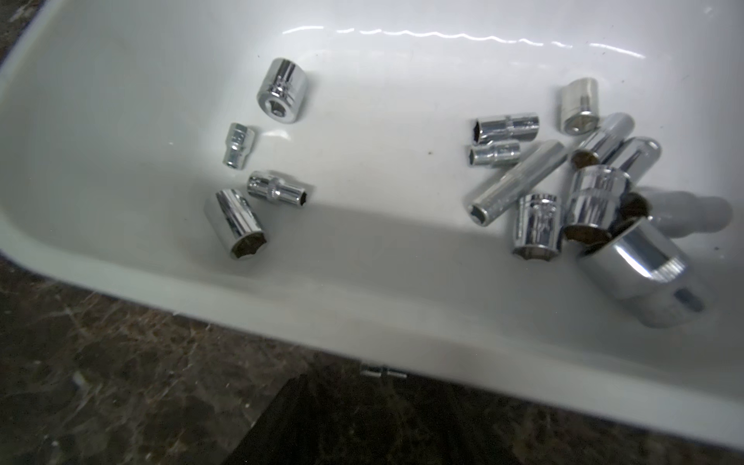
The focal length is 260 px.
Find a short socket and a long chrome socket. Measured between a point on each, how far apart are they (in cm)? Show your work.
Short socket: pixel (280, 97), depth ≈ 12.7 cm
Long chrome socket: pixel (502, 194), depth ≈ 10.7 cm
Gap across the image ≈ 10.8 cm
Depth gap = 12.7 − 10.7 = 2.0 cm
Straight-line distance = √(gap across the image² + depth gap²) = √(10.8² + 2.0²) = 11.0 cm
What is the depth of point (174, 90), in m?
0.116
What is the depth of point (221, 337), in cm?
11.1
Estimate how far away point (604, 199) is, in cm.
9.5
